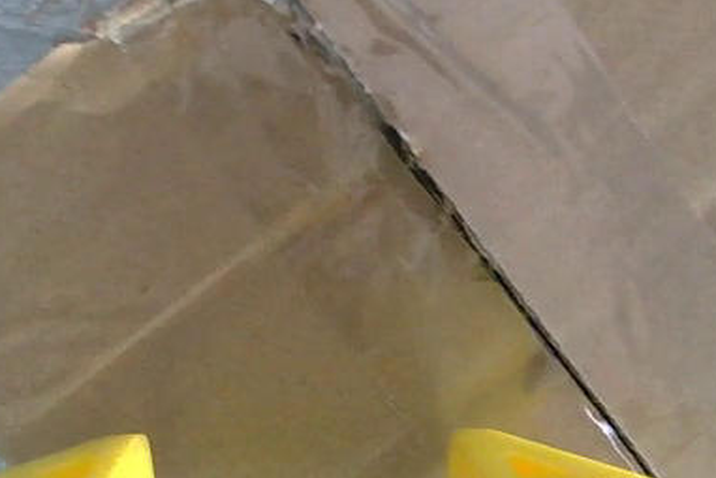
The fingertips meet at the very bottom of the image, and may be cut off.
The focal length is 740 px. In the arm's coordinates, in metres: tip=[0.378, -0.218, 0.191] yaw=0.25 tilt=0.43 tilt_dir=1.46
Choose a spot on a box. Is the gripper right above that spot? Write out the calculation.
Box: at (145, 286)
Where the gripper would land: (291, 460)
Gap right in the image: about -0.019 m
Gap up in the image: about 0.023 m
Image right, in the arm's axes = (cos(yaw), sin(yaw)) = (cos(0.25), sin(0.25)) = (0.969, 0.247)
Image up, in the arm's axes = (-sin(yaw), cos(yaw)) = (-0.247, 0.969)
Move = gap right * image right + gap up * image up = -0.019 * (0.969, 0.247) + 0.023 * (-0.247, 0.969) = (-0.024, 0.018) m
New position = tip + move = (0.378, -0.218) + (-0.024, 0.018) = (0.354, -0.200) m
Length of the move = sqrt((-0.024)^2 + 0.018^2) = 0.030 m
Lined up (within 0.02 m)? 0.030 >= 0.02, so no
